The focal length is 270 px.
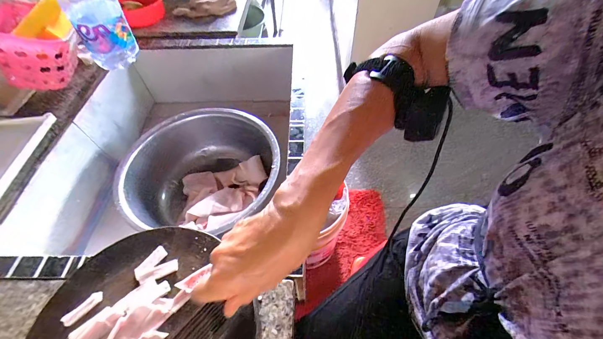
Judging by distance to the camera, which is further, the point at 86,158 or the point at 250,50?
the point at 250,50

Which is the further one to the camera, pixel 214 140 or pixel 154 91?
pixel 154 91

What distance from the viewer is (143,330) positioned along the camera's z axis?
0.30m

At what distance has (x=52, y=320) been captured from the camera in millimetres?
313

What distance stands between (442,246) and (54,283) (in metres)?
0.56

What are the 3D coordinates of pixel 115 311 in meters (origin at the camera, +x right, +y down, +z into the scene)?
(-0.214, 0.163, 0.307)

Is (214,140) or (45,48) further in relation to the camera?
(214,140)

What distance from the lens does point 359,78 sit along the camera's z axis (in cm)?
27.5

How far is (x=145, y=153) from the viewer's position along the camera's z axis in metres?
0.60

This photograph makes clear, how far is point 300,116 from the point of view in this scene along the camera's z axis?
1.816 ft

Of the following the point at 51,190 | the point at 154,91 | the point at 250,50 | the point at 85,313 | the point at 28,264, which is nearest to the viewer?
the point at 85,313

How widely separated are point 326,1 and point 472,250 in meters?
1.88

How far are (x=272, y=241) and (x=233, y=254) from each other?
38 mm

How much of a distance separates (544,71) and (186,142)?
677 millimetres

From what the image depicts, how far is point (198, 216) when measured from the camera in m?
0.59

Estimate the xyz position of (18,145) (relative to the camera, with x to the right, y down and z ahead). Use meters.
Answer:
(-0.482, -0.041, 0.453)

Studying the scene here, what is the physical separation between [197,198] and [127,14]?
0.56 metres

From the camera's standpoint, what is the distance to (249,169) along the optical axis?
664 mm

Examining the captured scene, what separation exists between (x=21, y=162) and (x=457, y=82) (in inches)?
25.46

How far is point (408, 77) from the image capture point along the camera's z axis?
0.27m

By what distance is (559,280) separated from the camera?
199 millimetres

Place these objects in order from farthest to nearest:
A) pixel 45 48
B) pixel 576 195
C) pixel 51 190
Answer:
pixel 51 190
pixel 45 48
pixel 576 195

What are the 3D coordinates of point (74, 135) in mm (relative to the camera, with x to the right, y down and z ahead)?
(-487, -72, 570)
